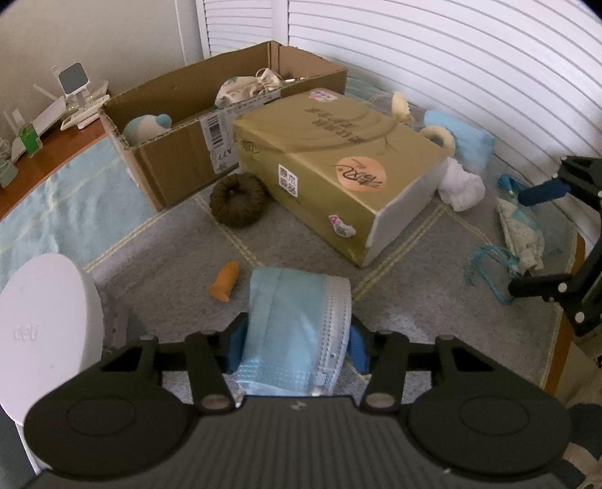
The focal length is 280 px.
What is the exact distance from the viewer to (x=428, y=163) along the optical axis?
0.162 meters

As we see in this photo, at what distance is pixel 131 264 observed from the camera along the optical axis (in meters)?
0.189

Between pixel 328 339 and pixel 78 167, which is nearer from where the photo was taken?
pixel 328 339

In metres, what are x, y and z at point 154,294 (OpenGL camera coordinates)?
(-0.100, -0.029, -0.177)

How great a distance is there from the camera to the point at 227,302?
17.4 centimetres

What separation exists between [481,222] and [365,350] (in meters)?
0.187

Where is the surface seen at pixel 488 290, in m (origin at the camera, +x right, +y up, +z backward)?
(0.143, -0.029, -0.175)

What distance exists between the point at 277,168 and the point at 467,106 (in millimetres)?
289

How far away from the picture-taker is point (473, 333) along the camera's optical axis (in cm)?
15.8

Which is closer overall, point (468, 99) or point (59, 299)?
point (59, 299)

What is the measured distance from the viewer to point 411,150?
0.168 m

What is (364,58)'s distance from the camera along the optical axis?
35.1cm

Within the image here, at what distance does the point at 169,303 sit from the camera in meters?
0.173

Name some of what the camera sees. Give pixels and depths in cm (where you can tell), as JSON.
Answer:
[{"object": "gold tissue pack", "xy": [331, 169], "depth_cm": 15.3}, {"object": "grey checked cloth", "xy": [187, 240], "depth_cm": 20.0}, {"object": "brown cardboard box", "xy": [169, 112]}, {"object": "folded light-blue face mask", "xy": [297, 331], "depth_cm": 12.3}, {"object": "white-lidded jar", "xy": [45, 320]}]

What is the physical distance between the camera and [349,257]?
0.601 ft

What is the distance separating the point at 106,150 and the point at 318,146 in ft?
0.932

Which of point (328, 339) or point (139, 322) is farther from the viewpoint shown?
point (139, 322)

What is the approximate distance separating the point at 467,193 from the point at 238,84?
258mm
